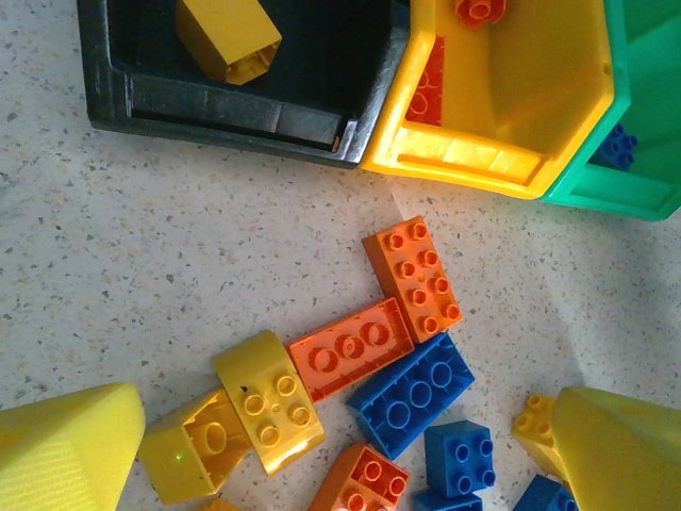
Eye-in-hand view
Question: To end up at the yellow brick at (228, 37), should the yellow bin at (468, 160) be nudged left or right?
Answer: Left

Question: To bring the black bin at (212, 108) to the yellow bin at (468, 160), should the robot move it toward the left or the right side of the image?
Answer: Right

Question: To get the yellow bin at (468, 160) to the yellow brick at (228, 37), which way does it have to go in the frame: down or up?
Answer: Up

